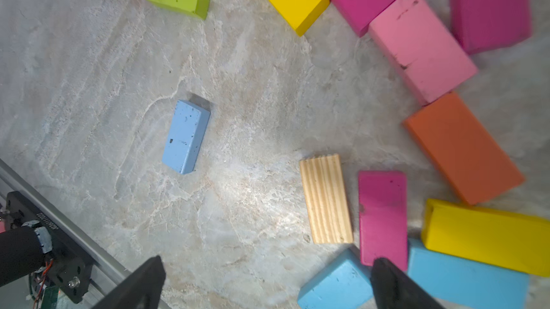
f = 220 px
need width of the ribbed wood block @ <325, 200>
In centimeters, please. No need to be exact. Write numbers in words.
three centimetres

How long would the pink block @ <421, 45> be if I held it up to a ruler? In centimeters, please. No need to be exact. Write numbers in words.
six centimetres

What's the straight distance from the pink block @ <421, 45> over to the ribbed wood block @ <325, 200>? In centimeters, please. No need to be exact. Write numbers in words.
eleven centimetres

